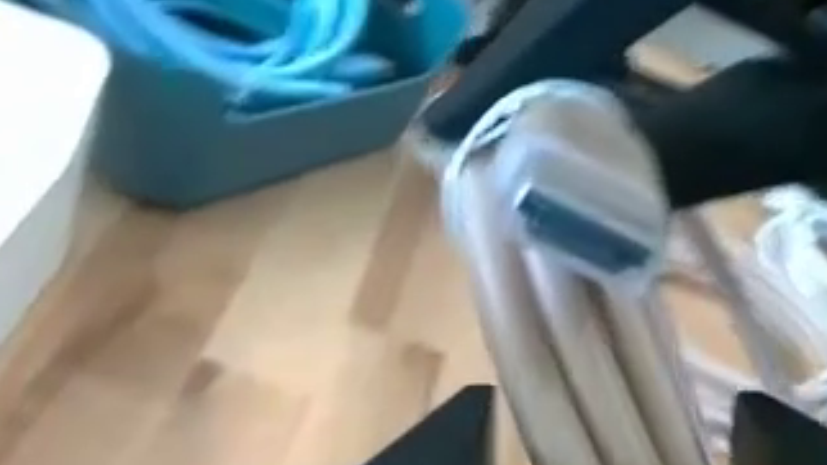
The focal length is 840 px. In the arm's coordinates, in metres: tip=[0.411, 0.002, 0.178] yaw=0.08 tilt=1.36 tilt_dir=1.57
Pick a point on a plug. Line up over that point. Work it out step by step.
Plug: at (586, 206)
Spot straight below the gripper: below the picture
Error right in the picture: about -0.017 m
Error up in the picture: about -0.001 m
Picture right, in the arm's axes = (cos(yaw), sin(yaw)) = (cos(0.08), sin(0.08)) = (0.997, 0.080)
Picture up, in the arm's axes = (-sin(yaw), cos(yaw)) = (-0.080, 0.997)
Move = error right * picture right + error up * picture up = -0.017 * (0.997, 0.080) + (-0.001) * (-0.080, 0.997) = (-0.017, -0.002) m
New position = tip + move = (0.411, 0.002) + (-0.017, -0.002) = (0.394, 0.000) m
Distance to move = sqrt((-0.017)^2 + (-0.002)^2) = 0.017 m
Lined up before the move (within 0.02 m)? 0.017 < 0.02, so yes
